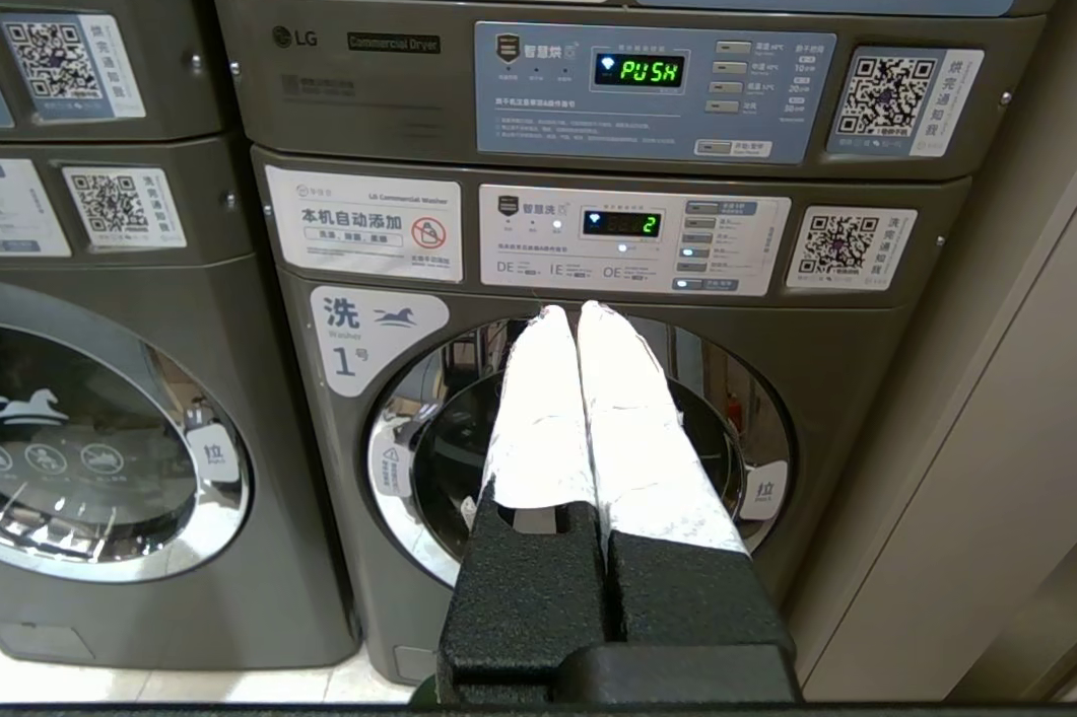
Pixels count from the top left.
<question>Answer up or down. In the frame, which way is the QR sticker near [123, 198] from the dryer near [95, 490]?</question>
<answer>up</answer>
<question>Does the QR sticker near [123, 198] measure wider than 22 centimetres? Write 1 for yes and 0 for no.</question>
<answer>0</answer>
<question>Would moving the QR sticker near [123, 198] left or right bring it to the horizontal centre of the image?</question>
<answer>right</answer>
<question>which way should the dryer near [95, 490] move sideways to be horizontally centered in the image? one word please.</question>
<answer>right</answer>
